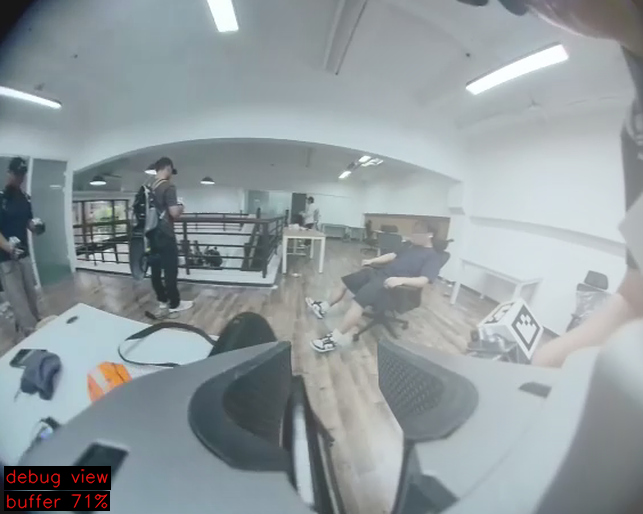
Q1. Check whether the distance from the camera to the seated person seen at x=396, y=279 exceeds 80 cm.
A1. Yes.

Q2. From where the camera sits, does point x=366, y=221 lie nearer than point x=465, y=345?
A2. No.

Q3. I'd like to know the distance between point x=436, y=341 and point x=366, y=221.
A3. 455 cm.

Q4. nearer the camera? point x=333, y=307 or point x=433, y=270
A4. Point x=433, y=270.

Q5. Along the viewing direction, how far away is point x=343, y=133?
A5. 217 cm.

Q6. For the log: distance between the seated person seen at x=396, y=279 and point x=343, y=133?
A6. 218 cm.

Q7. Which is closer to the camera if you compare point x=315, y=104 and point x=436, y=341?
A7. Point x=436, y=341.

